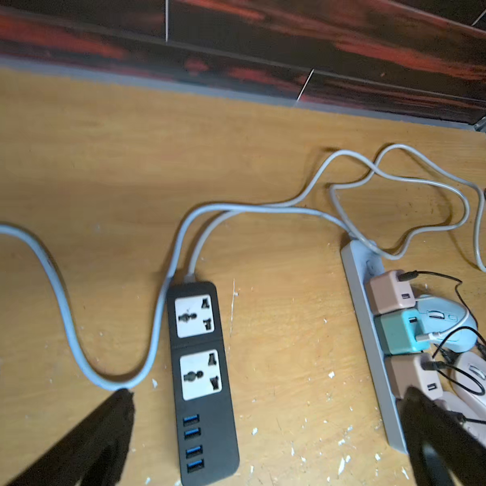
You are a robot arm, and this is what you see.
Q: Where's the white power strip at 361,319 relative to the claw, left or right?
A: I'm going with right.
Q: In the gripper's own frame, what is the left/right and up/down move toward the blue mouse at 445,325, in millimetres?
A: In gripper coordinates, pointing the fingers straight at the blue mouse at 445,325 calls for a shift of 231 mm to the right and 150 mm down.
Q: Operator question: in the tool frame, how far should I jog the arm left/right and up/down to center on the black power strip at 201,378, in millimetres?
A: The alignment correction needed for the black power strip at 201,378 in the tool frame is 54 mm to the left and 121 mm down.
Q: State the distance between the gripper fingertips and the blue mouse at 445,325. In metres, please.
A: I'd put it at 0.342 m.
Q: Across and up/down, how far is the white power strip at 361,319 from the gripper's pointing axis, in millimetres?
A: You'd move 123 mm to the right and 139 mm down.
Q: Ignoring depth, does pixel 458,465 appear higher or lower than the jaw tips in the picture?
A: Pixel 458,465 is lower in the picture.
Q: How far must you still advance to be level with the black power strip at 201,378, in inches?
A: That'd be 4.1 in.
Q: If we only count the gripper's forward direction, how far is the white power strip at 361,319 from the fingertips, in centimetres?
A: I'd say 20.0 cm.
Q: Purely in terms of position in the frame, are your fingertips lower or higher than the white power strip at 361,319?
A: The fingertips are lower in the frame.
